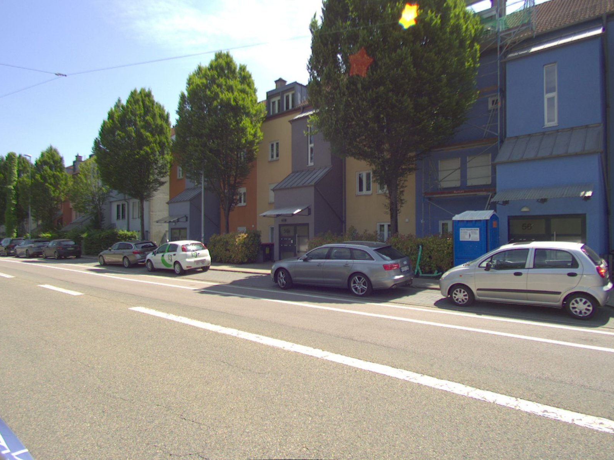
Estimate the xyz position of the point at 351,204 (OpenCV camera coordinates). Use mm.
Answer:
(2378, -1365, 20776)

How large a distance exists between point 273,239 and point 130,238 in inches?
564

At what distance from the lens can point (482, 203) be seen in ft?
54.3

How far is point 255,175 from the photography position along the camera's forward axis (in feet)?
84.8

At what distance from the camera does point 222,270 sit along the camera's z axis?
1822cm

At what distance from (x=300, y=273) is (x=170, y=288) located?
4.21 meters

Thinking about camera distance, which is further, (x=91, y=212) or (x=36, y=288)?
(x=91, y=212)

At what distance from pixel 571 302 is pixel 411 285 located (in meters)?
3.71

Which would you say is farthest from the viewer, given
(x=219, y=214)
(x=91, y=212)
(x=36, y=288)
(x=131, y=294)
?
(x=91, y=212)

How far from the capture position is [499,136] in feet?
52.4

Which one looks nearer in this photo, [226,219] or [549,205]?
[549,205]

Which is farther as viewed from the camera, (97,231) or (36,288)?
(97,231)

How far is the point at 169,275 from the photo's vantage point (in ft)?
59.1

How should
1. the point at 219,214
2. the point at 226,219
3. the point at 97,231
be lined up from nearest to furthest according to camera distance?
the point at 226,219 → the point at 219,214 → the point at 97,231

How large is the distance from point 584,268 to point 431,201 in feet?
33.6

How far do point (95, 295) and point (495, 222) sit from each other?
12.1 m

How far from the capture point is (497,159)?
1620cm

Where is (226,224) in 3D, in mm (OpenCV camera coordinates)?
(-5914, -366, 27775)

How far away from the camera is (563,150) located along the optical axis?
12.7 meters

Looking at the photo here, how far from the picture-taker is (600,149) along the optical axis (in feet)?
39.0

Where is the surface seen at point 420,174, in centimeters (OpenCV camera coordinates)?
(535, -256, 1832)

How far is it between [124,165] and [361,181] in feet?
57.7

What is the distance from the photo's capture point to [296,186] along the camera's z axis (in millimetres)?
19632
